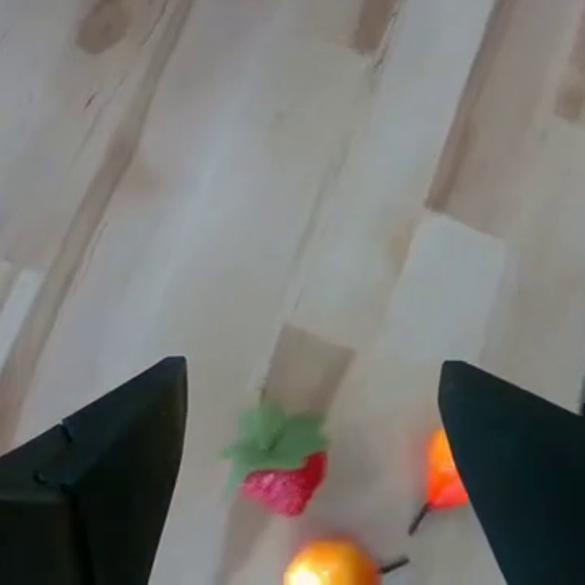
[INFO] the strawberry seen at (280, 457) breadth: 3.5cm
[INFO] dist the strawberry seen at (280, 457) to the orange fruit seen at (316, 561): 4.0cm
